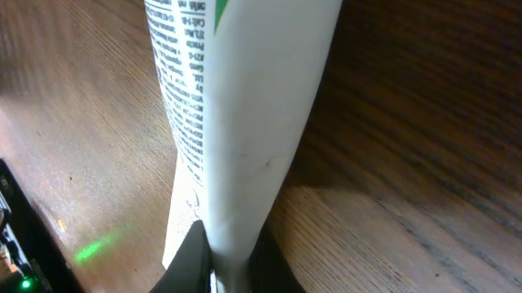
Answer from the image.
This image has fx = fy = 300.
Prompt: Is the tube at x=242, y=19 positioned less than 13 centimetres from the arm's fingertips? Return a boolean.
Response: True

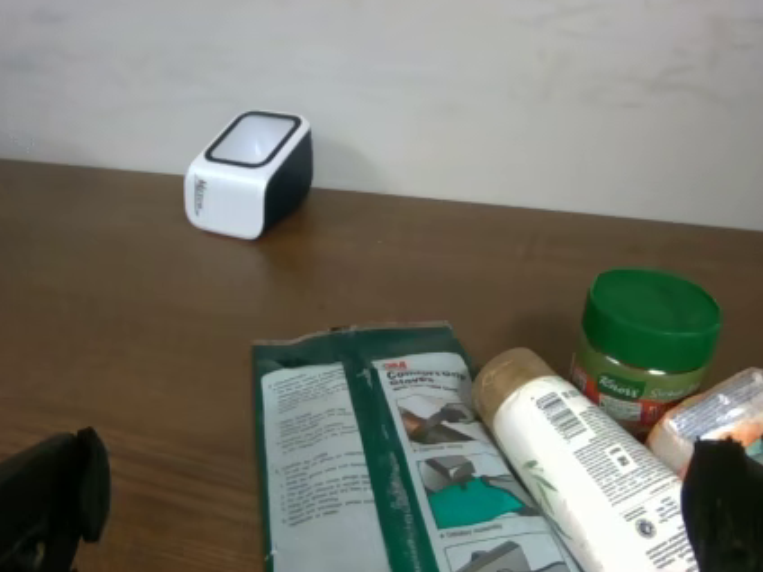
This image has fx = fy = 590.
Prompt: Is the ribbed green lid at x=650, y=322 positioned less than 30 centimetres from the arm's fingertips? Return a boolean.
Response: True

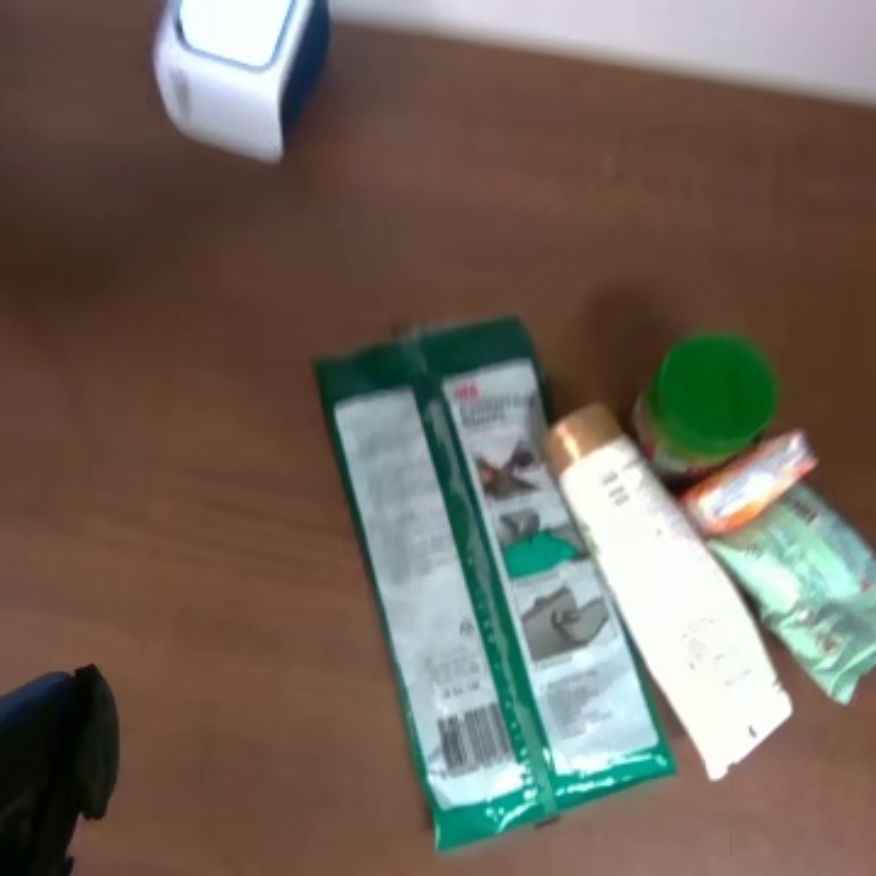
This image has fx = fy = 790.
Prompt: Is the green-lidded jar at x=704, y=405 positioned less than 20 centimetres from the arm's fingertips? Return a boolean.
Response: False

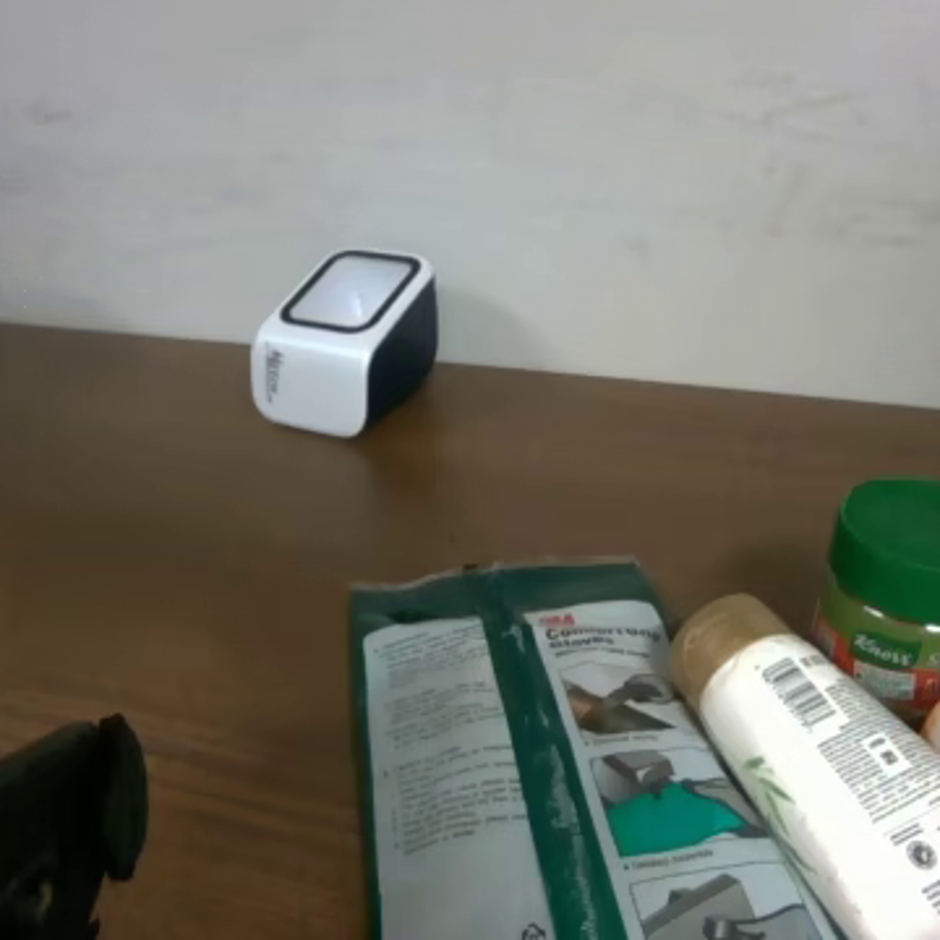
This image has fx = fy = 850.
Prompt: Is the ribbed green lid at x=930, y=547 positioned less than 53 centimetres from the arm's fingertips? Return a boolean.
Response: True

